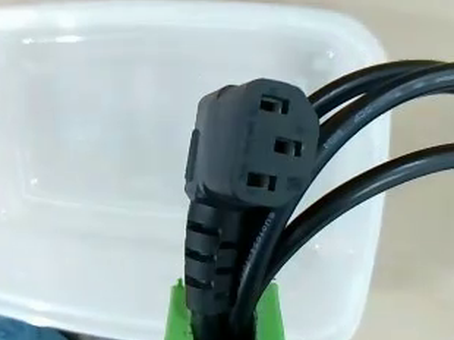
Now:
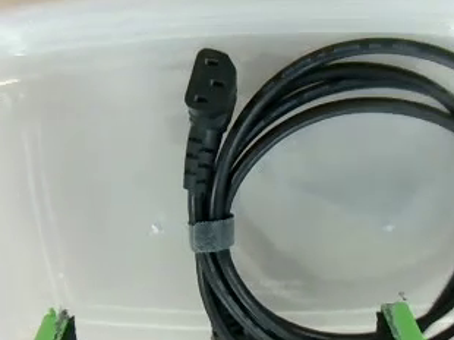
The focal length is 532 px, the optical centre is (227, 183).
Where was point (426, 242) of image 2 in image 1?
hidden
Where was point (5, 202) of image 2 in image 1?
out of view
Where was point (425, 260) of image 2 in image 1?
hidden
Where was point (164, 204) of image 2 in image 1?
[85, 125]
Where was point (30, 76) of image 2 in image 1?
[15, 44]
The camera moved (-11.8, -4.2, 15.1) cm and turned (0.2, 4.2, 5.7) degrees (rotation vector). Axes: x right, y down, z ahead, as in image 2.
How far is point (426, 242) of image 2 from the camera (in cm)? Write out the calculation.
Match in image 1: hidden, so can't triangulate
Depth ≈ 25.7 cm
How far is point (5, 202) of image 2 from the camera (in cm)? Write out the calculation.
Match in image 1: out of view, so can't triangulate
Depth ≈ 25.7 cm
